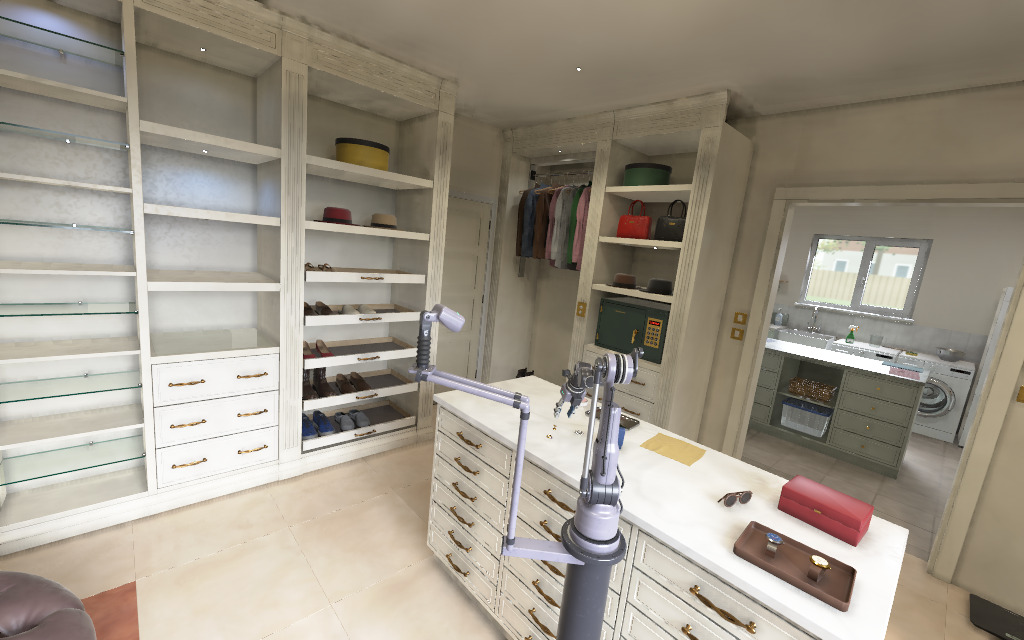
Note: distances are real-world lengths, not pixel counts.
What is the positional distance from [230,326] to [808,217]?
6901mm

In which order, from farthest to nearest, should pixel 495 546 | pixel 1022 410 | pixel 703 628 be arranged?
pixel 1022 410 > pixel 495 546 > pixel 703 628

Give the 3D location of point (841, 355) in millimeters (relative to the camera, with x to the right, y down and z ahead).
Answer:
(3291, 355, 4217)

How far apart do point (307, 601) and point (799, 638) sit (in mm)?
1862

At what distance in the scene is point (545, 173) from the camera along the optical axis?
14.348 ft

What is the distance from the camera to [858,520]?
116.5 centimetres

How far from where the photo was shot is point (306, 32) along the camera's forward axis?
230.4cm

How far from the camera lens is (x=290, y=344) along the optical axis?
2.59m

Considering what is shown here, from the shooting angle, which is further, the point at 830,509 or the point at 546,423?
the point at 546,423

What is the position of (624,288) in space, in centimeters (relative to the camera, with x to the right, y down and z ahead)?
(87.4, -24.5, 328.1)

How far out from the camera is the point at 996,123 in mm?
2196

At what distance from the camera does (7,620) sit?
1.21m

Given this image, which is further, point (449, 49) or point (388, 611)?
point (449, 49)

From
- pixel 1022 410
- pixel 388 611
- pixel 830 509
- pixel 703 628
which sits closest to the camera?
pixel 703 628

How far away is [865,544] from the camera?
119.1 cm

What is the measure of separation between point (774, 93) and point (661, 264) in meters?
1.38

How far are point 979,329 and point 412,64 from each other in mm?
6490

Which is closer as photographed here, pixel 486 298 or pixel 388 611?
pixel 388 611

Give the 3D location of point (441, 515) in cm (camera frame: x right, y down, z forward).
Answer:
(-33.6, 93.3, 201.5)

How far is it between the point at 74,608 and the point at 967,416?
22.543 ft

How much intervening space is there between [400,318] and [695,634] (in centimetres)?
248.6

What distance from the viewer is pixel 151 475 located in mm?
2249

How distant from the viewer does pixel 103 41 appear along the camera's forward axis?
6.694 ft
